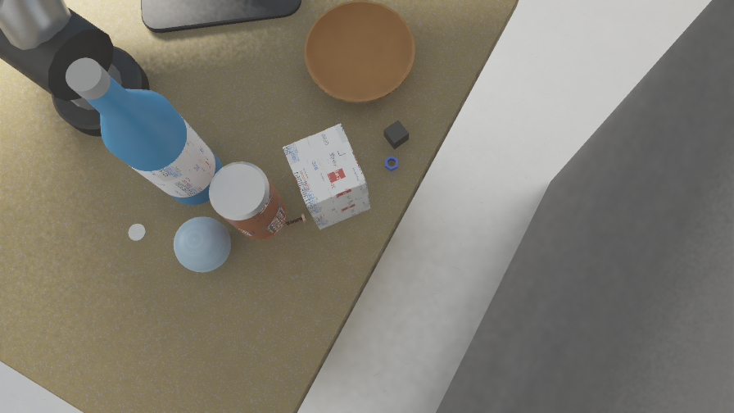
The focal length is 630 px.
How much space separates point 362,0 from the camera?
820mm

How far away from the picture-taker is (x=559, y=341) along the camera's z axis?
23.54 inches

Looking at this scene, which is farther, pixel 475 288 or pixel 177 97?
pixel 475 288

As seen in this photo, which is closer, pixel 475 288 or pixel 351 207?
pixel 351 207

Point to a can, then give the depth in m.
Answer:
(247, 200), 0.677 m

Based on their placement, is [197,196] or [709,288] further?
[197,196]

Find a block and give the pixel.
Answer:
(396, 134)

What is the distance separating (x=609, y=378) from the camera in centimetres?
41.4

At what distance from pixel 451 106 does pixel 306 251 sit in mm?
266

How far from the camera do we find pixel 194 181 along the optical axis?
28.83 inches

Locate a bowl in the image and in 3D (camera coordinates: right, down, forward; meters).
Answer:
(359, 51), at (-0.010, -0.207, 0.842)

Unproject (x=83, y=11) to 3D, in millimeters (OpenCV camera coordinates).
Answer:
(-393, -270, 877)

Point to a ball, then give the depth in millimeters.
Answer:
(201, 244), 726 millimeters

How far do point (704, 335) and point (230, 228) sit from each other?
0.591m

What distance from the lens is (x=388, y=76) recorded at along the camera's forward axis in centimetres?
82.9

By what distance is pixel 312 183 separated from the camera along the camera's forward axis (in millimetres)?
679

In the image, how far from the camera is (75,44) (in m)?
0.669

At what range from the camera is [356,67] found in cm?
83.6

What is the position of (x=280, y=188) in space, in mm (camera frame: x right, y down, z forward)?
(-110, -24, 806)

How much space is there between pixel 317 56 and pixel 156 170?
27.9 cm

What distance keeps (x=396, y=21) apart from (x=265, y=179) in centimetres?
29.3
